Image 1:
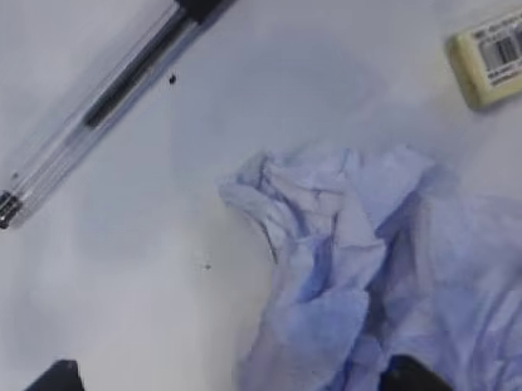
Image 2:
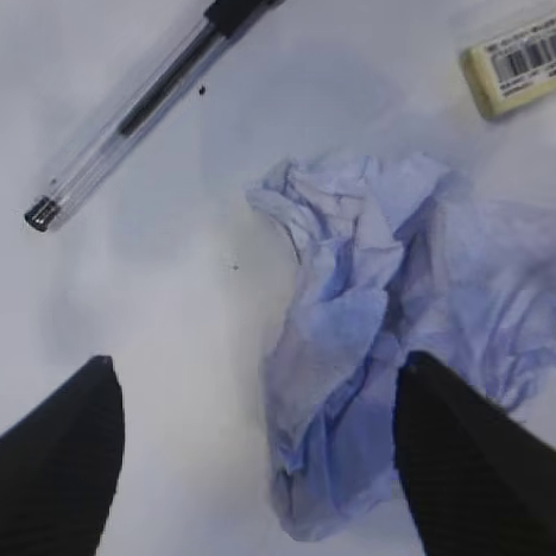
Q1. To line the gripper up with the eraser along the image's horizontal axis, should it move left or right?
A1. Right

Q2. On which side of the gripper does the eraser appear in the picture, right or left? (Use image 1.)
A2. Right

